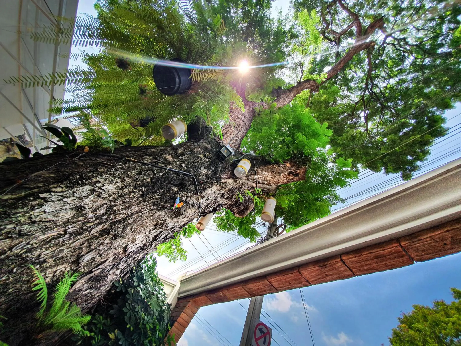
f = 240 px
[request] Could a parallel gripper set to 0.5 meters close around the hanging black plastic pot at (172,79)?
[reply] yes
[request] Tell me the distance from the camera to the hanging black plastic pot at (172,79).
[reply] 1.32 meters
